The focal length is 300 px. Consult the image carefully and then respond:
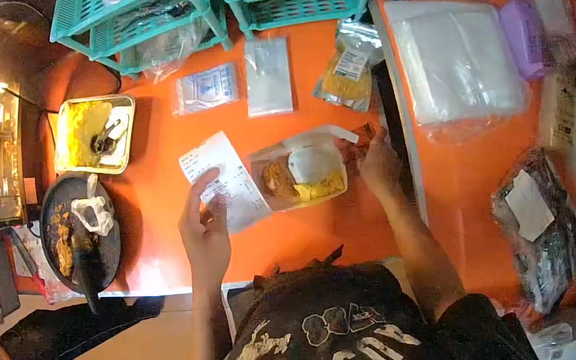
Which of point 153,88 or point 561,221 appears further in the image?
point 153,88

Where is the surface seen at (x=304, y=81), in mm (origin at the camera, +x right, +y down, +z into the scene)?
(38, -233, 685)

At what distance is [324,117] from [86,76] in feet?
2.408

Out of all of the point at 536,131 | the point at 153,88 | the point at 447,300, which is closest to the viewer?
the point at 447,300

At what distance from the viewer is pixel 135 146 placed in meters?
0.726

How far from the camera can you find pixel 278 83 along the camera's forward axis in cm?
68.8

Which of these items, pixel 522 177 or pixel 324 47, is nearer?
pixel 522 177

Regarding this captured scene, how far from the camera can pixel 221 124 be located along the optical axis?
0.688 m

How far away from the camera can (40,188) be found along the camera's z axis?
758 millimetres

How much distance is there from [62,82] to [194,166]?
735 mm

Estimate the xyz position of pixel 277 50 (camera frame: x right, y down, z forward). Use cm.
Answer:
(-2.6, -31.6, 68.5)

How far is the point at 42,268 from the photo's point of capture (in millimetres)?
709

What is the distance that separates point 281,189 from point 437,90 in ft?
1.299

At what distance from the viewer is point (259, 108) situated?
0.691 metres

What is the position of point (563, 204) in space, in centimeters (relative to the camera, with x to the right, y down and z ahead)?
(61.7, 4.4, 45.7)

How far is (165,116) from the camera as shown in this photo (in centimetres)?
71.0

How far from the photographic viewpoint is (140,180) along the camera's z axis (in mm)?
718

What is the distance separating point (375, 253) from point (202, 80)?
605 millimetres

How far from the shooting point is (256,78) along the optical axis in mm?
691

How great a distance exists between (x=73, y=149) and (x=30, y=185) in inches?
8.72

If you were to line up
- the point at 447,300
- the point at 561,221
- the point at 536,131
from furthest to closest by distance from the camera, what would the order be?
1. the point at 536,131
2. the point at 561,221
3. the point at 447,300

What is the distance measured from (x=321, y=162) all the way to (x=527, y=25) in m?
0.629
